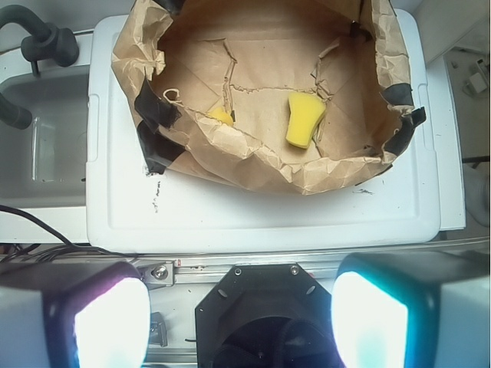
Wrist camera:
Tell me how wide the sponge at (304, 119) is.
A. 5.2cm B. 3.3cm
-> B
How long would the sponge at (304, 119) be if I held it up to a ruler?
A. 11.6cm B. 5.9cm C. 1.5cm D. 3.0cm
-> B
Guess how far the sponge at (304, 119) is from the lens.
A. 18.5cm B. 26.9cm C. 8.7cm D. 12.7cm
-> B
